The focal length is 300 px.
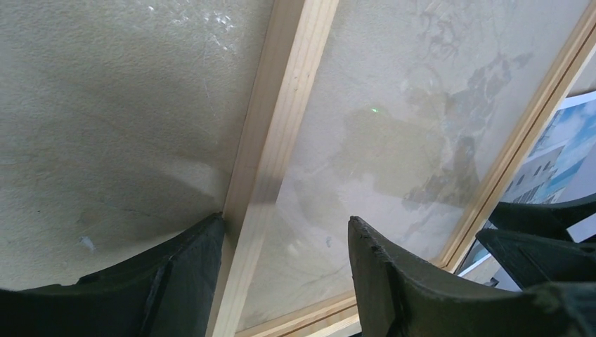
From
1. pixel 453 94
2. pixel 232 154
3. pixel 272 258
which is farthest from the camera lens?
pixel 453 94

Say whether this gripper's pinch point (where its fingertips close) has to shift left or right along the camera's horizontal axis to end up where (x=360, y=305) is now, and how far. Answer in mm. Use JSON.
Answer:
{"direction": "right", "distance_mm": 31}

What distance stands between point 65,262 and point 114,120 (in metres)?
0.063

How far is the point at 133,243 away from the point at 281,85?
9.4 centimetres

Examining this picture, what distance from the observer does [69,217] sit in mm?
111

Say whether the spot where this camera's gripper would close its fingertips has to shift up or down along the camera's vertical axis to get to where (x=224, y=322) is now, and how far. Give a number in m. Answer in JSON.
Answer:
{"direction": "down", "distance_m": 0.059}

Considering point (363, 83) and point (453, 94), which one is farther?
point (453, 94)

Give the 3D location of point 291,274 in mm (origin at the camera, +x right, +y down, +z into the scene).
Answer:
(-8, 74, 214)

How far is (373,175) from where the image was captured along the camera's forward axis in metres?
0.212

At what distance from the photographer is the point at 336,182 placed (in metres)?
0.192

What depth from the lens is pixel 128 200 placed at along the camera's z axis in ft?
0.397

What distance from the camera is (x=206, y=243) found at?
0.116m

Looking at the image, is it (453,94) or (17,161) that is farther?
(453,94)

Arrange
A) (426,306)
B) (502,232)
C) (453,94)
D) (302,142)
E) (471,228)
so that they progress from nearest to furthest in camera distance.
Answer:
(426,306)
(302,142)
(453,94)
(502,232)
(471,228)

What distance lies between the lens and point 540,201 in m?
0.563

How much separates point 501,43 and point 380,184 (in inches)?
5.50

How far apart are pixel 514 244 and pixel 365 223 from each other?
0.229 metres

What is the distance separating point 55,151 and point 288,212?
113 millimetres

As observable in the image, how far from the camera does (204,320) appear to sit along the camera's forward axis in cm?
11.4

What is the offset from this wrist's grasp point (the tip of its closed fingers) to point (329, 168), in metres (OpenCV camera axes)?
(0.024, -0.026, 0.033)

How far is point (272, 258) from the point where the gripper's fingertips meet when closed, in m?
0.055

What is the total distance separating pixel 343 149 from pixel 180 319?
0.123 metres

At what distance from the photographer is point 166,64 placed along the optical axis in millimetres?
105

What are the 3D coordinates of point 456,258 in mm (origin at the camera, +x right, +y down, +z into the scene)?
(202, 114, 393)

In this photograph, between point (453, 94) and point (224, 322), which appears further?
point (453, 94)

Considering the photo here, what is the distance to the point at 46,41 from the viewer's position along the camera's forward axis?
0.279ft

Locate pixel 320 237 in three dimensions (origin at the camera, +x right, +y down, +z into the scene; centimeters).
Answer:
(1.3, 4.7, 21.2)
